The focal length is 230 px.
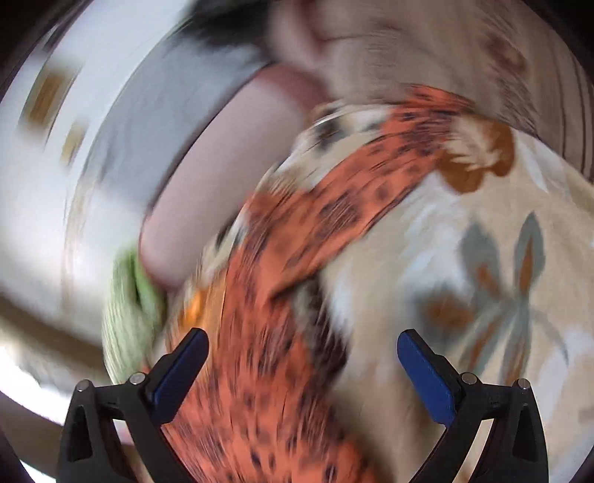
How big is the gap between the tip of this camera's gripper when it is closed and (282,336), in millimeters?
122

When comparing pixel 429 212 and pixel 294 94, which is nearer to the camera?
pixel 429 212

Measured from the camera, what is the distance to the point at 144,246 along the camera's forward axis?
0.620m

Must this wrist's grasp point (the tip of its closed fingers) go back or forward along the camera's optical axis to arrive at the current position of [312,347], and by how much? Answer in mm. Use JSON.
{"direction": "forward", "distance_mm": 76}

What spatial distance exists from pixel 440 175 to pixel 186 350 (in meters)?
0.235

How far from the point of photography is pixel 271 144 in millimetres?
519

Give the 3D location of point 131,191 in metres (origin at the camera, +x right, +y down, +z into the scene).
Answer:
(-0.575, -0.237, 0.592)

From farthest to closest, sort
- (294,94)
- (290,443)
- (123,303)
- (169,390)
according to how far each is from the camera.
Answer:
(123,303), (294,94), (290,443), (169,390)

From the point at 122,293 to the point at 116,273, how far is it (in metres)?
0.140

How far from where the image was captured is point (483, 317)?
0.360ft

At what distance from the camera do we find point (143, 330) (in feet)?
1.859

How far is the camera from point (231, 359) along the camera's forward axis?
286 millimetres

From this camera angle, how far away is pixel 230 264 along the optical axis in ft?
1.359

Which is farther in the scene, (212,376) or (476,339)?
(212,376)

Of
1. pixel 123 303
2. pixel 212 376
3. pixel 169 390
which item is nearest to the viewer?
pixel 169 390

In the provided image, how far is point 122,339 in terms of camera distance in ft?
1.811

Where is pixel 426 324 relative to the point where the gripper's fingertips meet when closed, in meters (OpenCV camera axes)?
(0.086, 0.007, 0.007)

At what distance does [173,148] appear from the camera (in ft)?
1.819

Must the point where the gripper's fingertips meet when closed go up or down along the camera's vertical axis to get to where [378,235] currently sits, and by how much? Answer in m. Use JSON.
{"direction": "up", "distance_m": 0.059}

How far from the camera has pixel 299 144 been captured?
440 mm

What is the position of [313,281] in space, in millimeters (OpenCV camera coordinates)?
(13, 21, 239)

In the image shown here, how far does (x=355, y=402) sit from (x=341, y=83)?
522mm

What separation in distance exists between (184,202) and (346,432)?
626mm

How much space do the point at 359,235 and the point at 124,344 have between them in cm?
78.9

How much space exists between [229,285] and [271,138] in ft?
1.236

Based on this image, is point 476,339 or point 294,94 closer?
point 476,339

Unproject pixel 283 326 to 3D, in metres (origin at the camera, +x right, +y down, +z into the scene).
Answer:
(-0.020, 0.073, 0.246)
